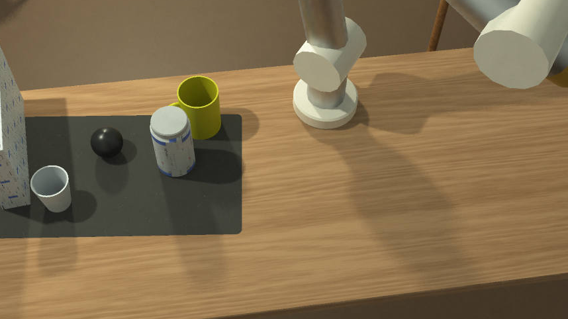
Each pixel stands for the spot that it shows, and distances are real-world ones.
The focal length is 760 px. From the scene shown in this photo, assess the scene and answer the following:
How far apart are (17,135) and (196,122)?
1.187ft

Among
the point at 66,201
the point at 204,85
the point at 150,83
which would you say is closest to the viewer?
the point at 66,201

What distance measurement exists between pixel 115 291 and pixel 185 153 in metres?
0.300

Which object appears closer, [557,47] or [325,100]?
[557,47]

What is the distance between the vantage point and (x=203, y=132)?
160.9 centimetres

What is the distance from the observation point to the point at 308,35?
4.863 feet

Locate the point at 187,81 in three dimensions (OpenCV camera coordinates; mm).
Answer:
(-202, -162, 1581)

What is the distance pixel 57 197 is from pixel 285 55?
4.169 ft

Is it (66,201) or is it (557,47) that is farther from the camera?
(66,201)

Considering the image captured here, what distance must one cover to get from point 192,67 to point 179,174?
3.410 ft

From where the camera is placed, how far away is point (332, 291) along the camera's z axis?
144.1 centimetres

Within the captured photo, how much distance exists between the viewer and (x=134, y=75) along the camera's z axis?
8.251 feet

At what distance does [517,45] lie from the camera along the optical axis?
3.392 feet

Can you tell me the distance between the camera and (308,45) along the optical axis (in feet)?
4.919

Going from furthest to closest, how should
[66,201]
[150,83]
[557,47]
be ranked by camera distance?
[150,83], [66,201], [557,47]

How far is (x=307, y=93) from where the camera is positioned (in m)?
1.651

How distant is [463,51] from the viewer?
1784 millimetres

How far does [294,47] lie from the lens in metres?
2.599

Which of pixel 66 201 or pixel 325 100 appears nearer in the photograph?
pixel 66 201

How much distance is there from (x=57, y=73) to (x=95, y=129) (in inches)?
38.03

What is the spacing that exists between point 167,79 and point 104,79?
2.807 ft

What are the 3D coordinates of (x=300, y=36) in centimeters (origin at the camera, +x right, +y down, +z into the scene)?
(5.6, -42.9, 262.8)

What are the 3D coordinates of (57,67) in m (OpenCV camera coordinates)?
(-0.755, -0.306, 2.527)
